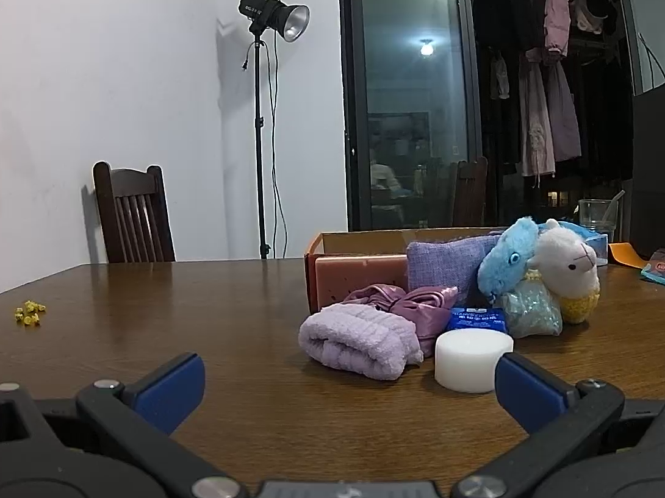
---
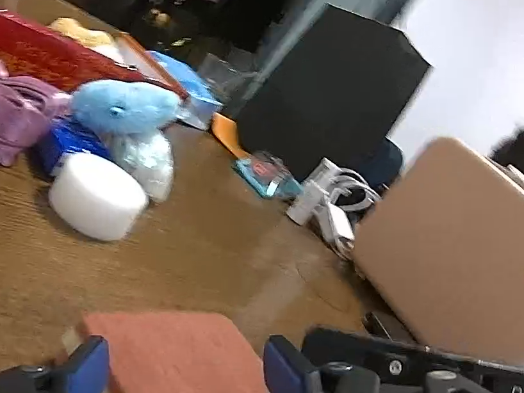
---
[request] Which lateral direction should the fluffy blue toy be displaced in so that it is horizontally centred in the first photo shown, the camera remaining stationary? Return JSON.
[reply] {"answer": "left"}
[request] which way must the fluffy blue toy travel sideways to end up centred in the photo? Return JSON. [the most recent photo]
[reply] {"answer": "right"}
